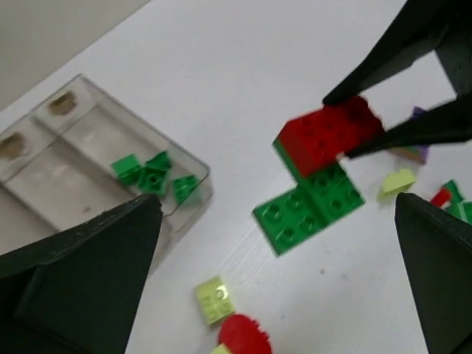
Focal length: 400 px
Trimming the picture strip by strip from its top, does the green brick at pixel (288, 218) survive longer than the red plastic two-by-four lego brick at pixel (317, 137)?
Yes.

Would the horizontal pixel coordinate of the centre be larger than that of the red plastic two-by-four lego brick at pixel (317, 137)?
No.

